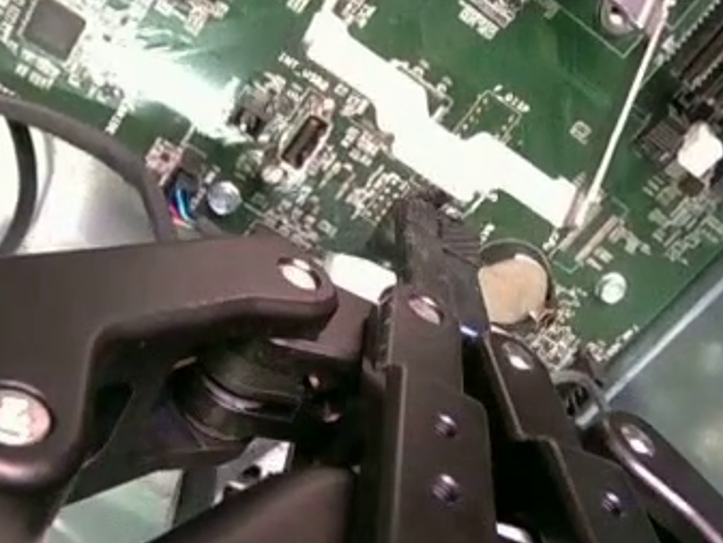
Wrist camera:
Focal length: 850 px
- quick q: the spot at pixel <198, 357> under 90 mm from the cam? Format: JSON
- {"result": false}
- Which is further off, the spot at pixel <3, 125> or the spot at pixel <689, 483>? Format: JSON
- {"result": "spot at pixel <3, 125>"}
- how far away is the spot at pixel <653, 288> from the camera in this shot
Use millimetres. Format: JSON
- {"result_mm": 221}
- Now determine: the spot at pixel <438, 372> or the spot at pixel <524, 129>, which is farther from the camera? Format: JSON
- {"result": "spot at pixel <524, 129>"}
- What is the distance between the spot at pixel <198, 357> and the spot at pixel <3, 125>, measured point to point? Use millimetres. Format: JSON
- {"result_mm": 131}
